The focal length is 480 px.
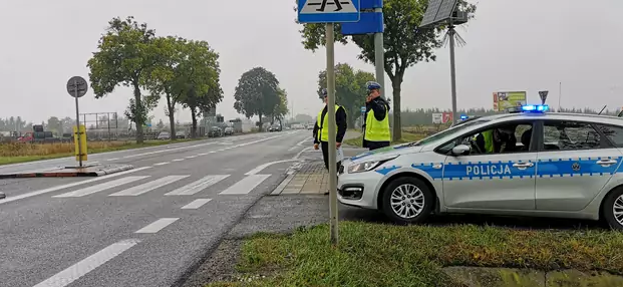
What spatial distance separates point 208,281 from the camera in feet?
12.9

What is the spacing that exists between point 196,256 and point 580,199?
14.0 ft

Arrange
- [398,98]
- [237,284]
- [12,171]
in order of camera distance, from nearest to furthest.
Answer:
[237,284] < [12,171] < [398,98]

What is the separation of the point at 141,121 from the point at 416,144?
1467 inches

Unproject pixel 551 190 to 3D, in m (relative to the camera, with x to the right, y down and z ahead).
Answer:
(2.77, 0.54, 5.49)

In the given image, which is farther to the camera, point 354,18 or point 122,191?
point 122,191

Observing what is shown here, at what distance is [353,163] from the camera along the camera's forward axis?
630 centimetres

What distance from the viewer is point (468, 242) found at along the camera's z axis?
188 inches

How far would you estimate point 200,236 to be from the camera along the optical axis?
18.3 ft

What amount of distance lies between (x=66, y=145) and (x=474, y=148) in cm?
2695

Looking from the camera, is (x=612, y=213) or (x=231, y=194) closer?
(x=612, y=213)

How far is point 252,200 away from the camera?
8145 mm

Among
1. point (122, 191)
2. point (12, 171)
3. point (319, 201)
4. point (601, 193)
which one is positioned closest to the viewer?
point (601, 193)

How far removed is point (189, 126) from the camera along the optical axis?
6283 cm

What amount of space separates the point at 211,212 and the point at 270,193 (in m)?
1.91

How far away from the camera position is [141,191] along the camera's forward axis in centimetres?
954

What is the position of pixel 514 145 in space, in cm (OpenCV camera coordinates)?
(245, 2, 576)

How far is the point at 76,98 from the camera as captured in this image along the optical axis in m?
14.1

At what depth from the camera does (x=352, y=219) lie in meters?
6.25

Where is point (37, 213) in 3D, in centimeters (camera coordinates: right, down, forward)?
(-403, 103, 733)

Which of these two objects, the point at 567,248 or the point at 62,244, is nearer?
the point at 567,248

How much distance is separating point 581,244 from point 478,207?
1.22m

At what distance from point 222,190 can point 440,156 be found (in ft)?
16.6
